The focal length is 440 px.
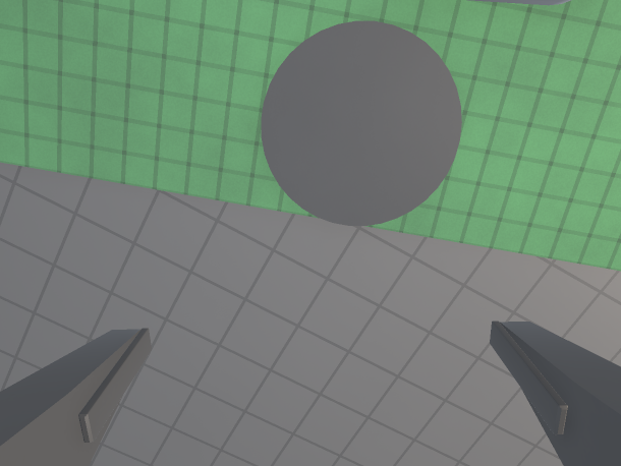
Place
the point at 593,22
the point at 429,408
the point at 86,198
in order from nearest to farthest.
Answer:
the point at 593,22, the point at 86,198, the point at 429,408

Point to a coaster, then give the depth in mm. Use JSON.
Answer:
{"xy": [360, 123], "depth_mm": 204}

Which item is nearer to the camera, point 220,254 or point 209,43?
point 209,43

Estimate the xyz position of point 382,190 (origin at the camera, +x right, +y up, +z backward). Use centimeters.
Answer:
(3.4, 2.0, -21.3)

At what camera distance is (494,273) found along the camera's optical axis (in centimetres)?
23.1

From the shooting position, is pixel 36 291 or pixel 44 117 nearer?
pixel 44 117

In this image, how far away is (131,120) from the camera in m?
0.209

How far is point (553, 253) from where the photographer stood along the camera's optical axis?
8.89 inches

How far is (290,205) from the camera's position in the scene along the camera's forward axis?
220mm

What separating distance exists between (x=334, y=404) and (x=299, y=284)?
0.256 feet

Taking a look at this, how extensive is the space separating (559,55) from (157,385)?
0.872 feet

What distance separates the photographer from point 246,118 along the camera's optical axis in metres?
0.208

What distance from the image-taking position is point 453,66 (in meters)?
0.200

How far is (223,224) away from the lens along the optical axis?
0.741 feet

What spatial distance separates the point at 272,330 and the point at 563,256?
156 millimetres

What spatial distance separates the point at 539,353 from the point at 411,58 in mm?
148

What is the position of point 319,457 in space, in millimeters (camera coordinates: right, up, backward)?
(5, -136, -269)

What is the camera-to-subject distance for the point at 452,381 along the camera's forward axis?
25.2cm
